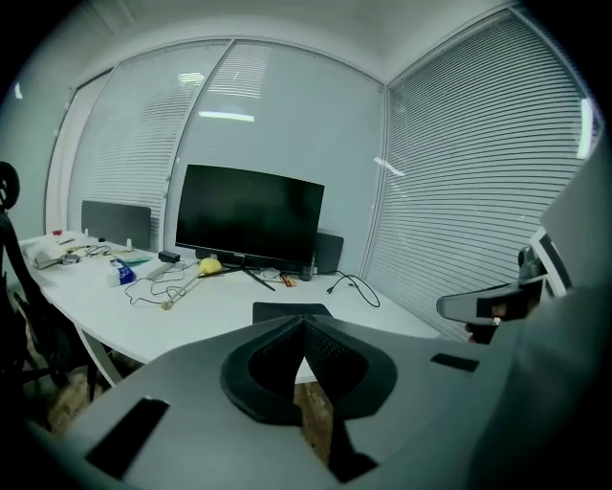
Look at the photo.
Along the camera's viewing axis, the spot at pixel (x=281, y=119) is 66 cm out.
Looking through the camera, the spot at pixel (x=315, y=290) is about 63 cm away.
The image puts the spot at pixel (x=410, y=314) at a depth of 53 cm.
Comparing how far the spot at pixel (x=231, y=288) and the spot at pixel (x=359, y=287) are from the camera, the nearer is the spot at pixel (x=231, y=288).
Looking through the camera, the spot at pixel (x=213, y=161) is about 62 cm away.
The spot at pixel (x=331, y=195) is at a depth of 82 cm.
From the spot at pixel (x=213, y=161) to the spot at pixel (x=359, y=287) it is 105 cm.
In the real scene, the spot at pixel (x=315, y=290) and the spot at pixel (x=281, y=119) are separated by 95 cm, point to point.
